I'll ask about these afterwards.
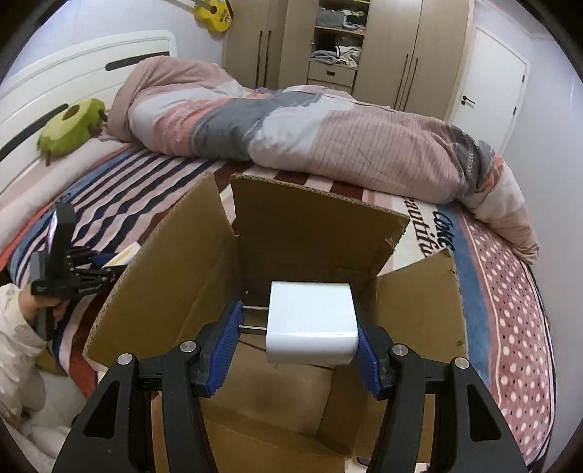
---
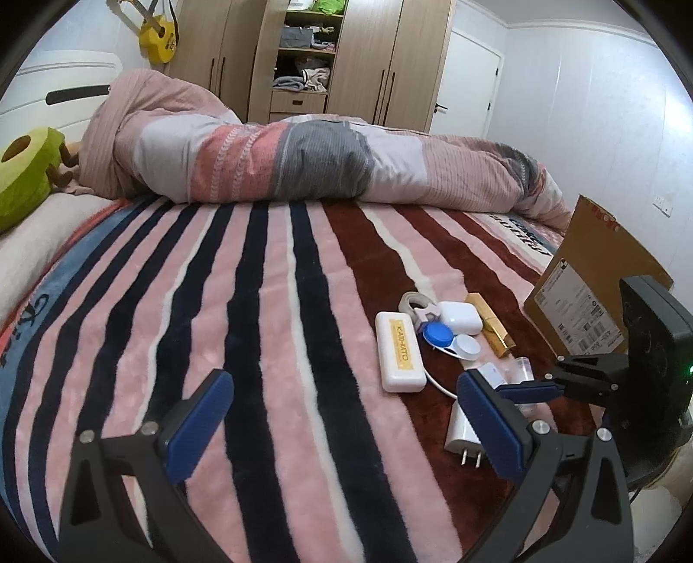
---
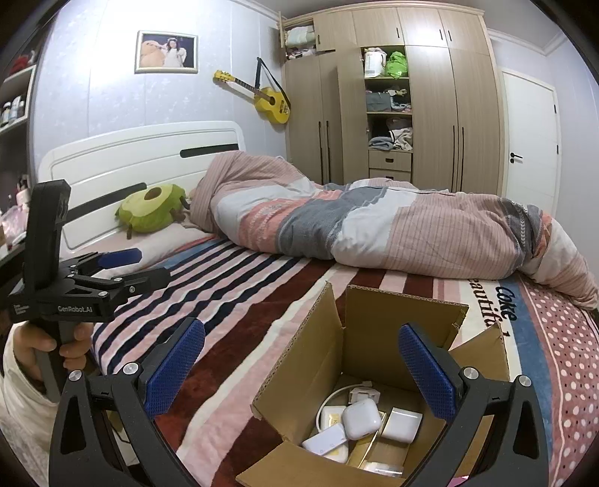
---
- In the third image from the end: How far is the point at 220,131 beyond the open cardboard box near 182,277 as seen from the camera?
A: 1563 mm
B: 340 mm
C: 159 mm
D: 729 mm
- B: 340 mm
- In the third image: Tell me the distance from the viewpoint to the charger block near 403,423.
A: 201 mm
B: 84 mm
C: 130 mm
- A: 201 mm
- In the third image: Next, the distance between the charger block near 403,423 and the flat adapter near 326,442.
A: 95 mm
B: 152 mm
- A: 95 mm
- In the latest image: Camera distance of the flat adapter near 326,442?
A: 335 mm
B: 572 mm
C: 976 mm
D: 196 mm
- D: 196 mm
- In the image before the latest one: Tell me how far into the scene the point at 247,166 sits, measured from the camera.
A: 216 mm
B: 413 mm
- B: 413 mm
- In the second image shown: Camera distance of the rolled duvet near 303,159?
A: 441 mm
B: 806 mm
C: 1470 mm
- A: 441 mm
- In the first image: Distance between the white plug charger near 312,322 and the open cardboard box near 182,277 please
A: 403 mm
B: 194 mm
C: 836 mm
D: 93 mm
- D: 93 mm
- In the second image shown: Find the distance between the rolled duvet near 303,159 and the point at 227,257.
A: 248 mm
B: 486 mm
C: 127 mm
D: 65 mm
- A: 248 mm
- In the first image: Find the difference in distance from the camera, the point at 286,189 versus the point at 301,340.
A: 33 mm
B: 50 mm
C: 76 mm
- B: 50 mm
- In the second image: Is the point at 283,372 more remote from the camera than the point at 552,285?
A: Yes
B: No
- B: No
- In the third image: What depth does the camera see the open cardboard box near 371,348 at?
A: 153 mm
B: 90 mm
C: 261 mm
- C: 261 mm
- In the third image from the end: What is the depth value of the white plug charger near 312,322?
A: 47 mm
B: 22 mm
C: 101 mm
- C: 101 mm
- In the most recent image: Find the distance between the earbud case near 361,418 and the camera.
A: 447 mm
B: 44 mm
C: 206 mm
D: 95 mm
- C: 206 mm
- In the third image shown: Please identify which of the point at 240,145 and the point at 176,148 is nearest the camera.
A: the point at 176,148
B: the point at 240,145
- A: the point at 176,148
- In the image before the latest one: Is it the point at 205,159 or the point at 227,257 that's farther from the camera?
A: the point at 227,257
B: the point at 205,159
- B: the point at 205,159
